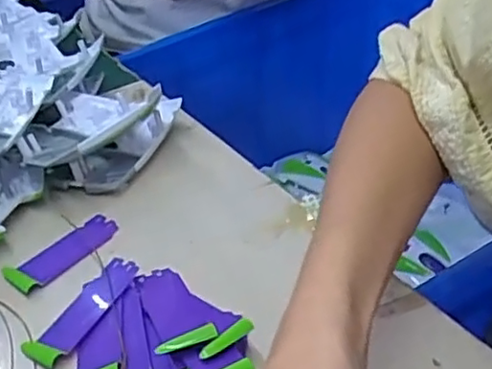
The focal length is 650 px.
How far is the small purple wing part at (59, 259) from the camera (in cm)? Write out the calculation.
Endpoints: (9, 283), (116, 223)
Real span ≈ 8.1 cm
Apparent span = sqrt((116 - 9)^2 + (283 - 223)^2) = 123 px
Distance from the camera = focal length * real span / apparent span = 650 * 8.1 / 123 = 42.8 cm
